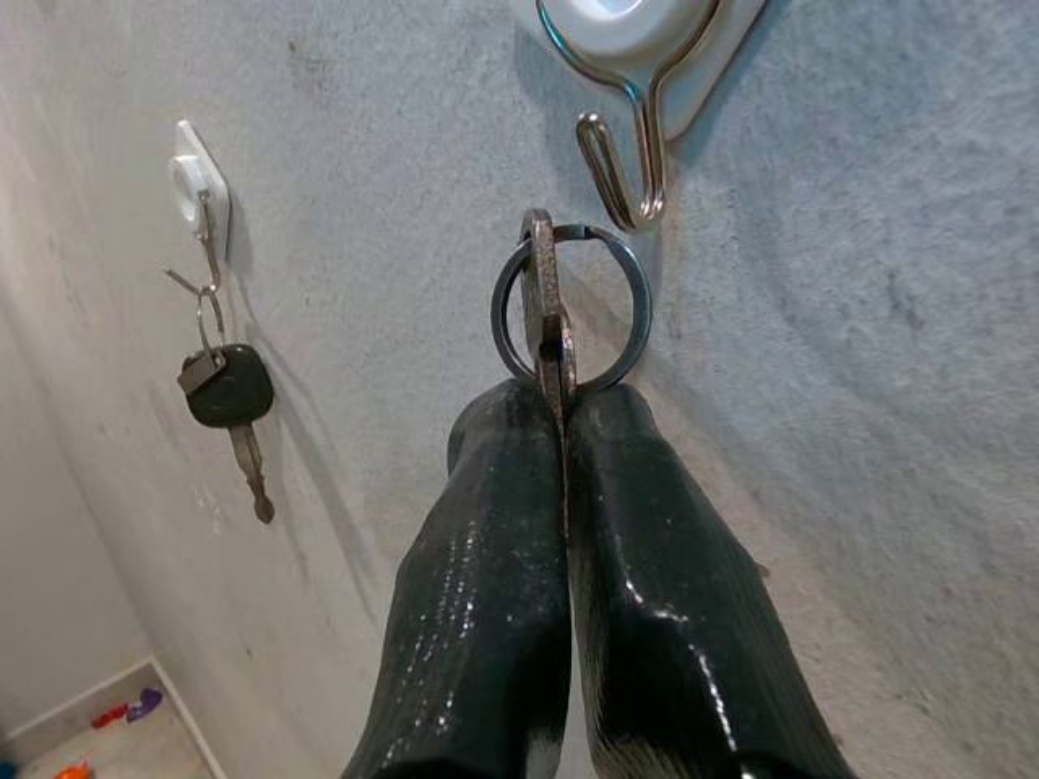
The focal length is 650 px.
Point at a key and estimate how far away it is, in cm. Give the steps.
Location: (232, 398)
Edge pixels: (218, 347), (261, 520)
Span in pixels = √((261 - 218)² + (520 - 347)²) = 178 px
Actual span ≈ 7.8 cm
Distance = focal length · actual span / span in pixels = 650 · 7.8 / 178 = 28.5 cm
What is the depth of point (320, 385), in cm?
23.8
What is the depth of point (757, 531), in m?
0.111
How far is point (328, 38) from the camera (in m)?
0.161
